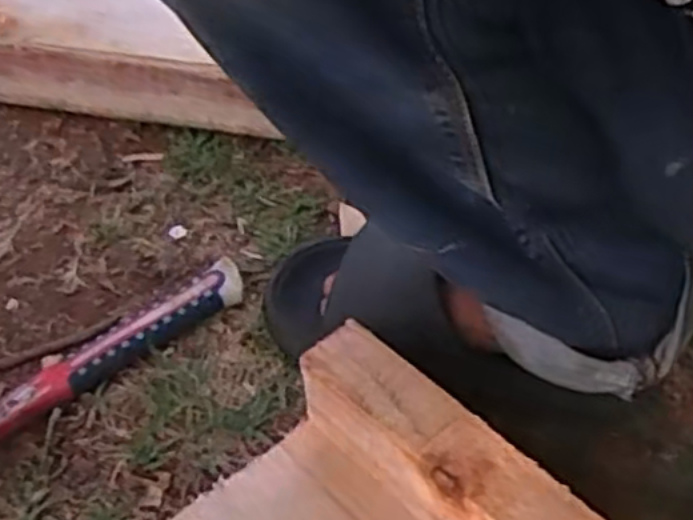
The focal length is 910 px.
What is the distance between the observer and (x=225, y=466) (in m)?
0.535

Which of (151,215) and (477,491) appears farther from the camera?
(151,215)

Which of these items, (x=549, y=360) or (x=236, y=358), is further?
(x=236, y=358)

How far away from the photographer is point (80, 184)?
0.713 meters

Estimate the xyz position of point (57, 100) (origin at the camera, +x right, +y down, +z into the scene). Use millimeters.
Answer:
(-236, -130, 754)

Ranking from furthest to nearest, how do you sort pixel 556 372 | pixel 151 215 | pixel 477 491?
pixel 151 215, pixel 556 372, pixel 477 491

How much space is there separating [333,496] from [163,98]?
0.385 m

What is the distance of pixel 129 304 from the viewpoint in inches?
24.63

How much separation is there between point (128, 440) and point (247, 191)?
0.226 m

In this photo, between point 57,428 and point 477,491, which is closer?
point 477,491

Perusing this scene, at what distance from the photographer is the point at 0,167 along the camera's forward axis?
28.72 inches

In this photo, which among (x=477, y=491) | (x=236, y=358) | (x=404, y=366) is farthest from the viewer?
(x=236, y=358)

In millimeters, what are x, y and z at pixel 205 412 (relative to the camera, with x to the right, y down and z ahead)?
(-87, 94, 557)

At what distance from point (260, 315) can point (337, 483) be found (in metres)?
0.159

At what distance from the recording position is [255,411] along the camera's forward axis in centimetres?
55.7

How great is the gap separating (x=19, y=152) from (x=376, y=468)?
431 millimetres

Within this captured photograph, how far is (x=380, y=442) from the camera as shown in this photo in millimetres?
453

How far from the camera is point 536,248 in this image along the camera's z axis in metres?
0.428

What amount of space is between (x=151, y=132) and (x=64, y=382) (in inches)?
10.02

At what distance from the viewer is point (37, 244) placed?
66.4 cm

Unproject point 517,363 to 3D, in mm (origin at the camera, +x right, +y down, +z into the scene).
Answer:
(100, 61, 533)

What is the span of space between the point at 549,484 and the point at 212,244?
330 mm

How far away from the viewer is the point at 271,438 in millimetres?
547
